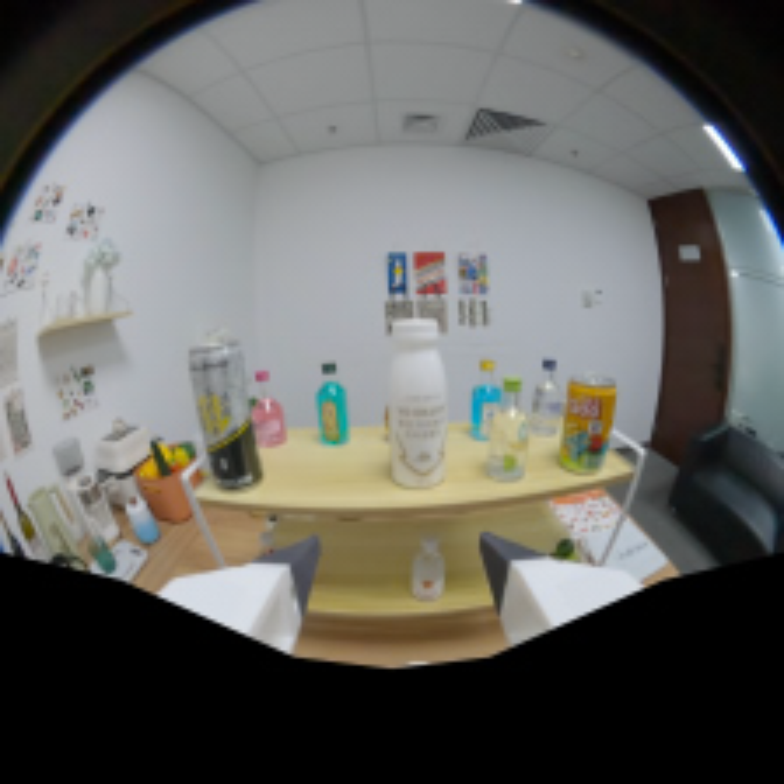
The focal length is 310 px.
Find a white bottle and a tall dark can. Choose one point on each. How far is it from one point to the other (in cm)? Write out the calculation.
White bottle: at (414, 404), depth ≈ 25.1 cm
Tall dark can: at (222, 414), depth ≈ 24.4 cm
Offset across the image ≈ 17.1 cm
Depth offset = 25.1 - 24.4 = 0.7 cm
Total distance = √(offset across the image² + depth offset²) = √(17.1² + 0.7²) = 17.1 cm
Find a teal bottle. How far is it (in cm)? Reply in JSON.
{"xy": [330, 404], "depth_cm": 36.0}
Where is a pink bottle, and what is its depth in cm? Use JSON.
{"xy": [267, 414], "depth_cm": 36.7}
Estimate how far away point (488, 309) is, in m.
1.991
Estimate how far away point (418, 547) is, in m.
0.410
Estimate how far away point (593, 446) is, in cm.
24.7
